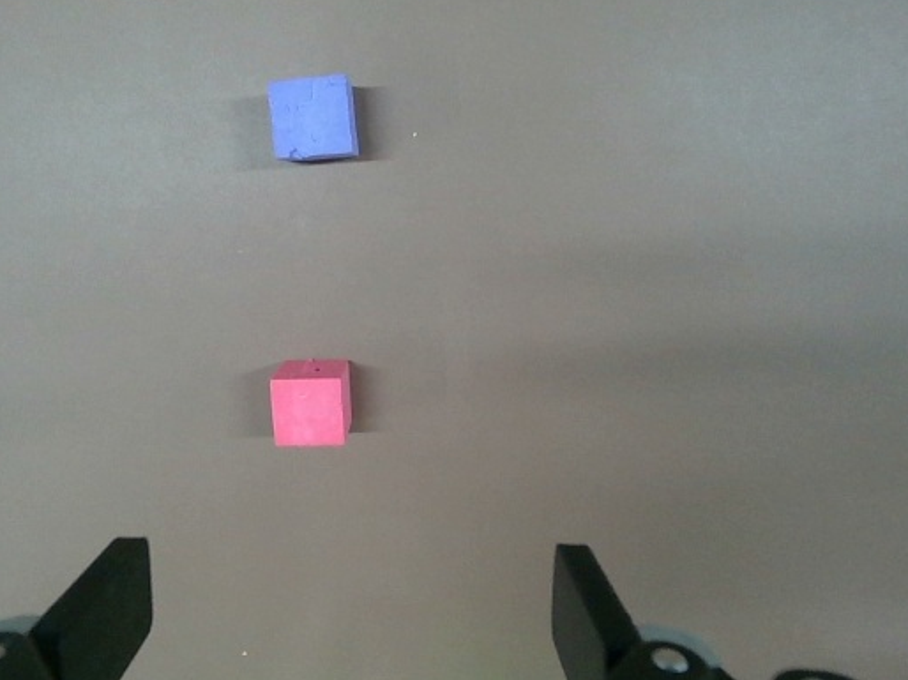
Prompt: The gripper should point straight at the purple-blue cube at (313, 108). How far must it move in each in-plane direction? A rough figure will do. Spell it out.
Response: fifty-four millimetres left, one hundred ninety-five millimetres up

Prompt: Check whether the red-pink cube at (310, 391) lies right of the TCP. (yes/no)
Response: no

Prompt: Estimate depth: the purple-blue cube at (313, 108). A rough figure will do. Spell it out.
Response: five hundred twenty-six millimetres

